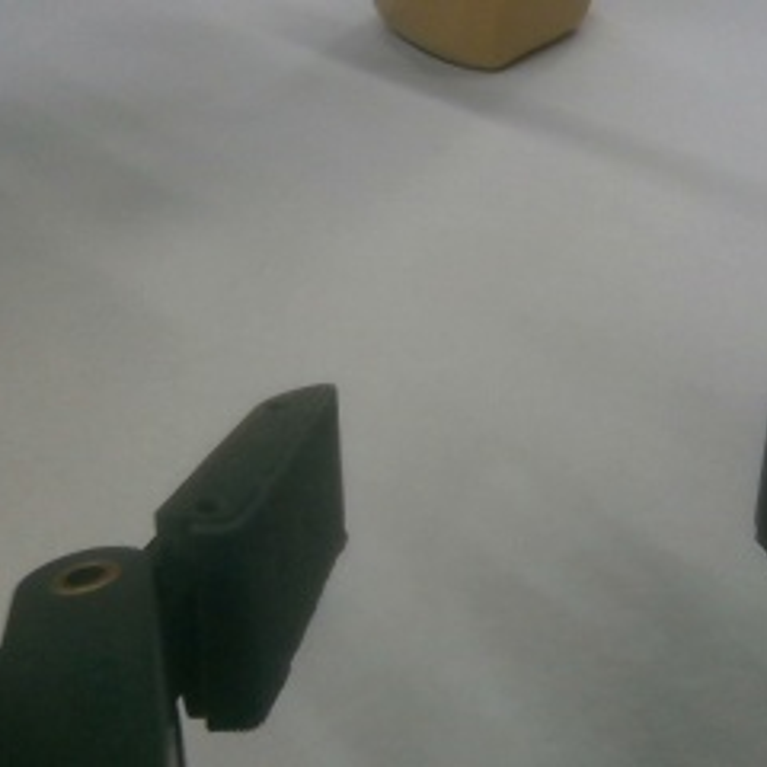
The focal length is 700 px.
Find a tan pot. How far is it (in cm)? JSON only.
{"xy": [480, 33], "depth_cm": 23.2}
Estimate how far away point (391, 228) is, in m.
0.194
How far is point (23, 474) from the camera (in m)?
0.151
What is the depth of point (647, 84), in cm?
23.2
